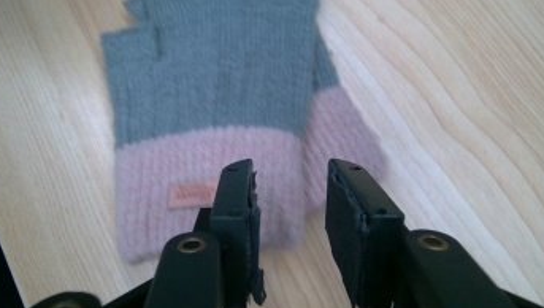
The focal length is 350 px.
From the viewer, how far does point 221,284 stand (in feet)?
0.199

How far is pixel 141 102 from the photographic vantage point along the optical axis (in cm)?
17.2

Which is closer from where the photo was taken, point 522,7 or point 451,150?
point 451,150

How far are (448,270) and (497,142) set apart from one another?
0.496 ft

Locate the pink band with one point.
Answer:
(281, 189)

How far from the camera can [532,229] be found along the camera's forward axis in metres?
0.173

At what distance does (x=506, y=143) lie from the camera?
0.601 ft

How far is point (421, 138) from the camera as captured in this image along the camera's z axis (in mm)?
182

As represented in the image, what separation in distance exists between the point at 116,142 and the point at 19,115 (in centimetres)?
5.7

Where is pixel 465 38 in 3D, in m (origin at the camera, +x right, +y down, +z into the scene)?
(0.107, -0.064, 0.196)

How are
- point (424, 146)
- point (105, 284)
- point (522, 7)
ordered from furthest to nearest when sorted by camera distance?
point (522, 7), point (424, 146), point (105, 284)

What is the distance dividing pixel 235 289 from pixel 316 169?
0.104 metres

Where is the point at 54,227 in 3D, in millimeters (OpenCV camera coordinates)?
(-107, 36, 164)

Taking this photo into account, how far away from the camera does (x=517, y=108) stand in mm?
188

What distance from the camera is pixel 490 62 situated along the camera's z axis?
0.634ft

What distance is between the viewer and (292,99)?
0.568 ft

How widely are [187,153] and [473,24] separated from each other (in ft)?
0.568

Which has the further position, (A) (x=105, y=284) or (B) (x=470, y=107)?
(B) (x=470, y=107)
